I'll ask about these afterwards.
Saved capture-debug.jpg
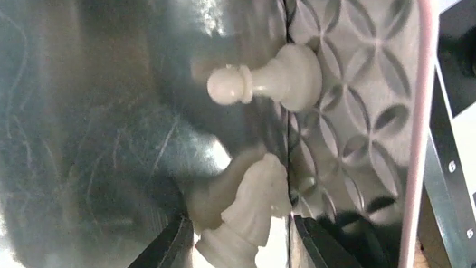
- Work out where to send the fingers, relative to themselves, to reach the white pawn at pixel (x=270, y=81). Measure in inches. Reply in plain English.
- 0.2 in right, 1.7 in up and 0.1 in forward from the fingertips.
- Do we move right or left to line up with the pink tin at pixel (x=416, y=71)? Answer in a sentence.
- The answer is right.
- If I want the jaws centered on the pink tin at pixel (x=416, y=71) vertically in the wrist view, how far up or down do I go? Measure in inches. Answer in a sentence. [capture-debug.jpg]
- Shift 2.2 in up to line up.
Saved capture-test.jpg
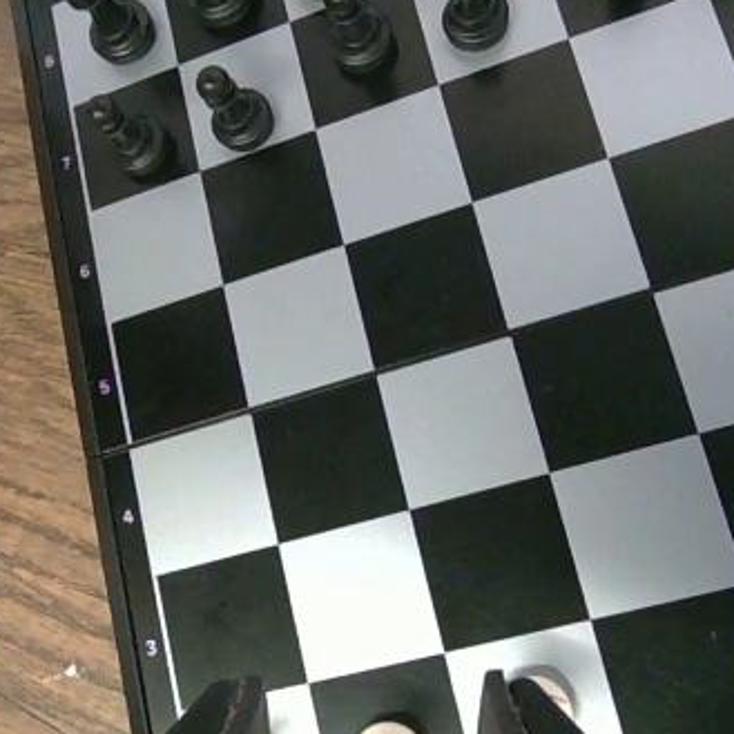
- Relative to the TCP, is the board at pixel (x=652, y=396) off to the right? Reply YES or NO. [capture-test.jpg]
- YES
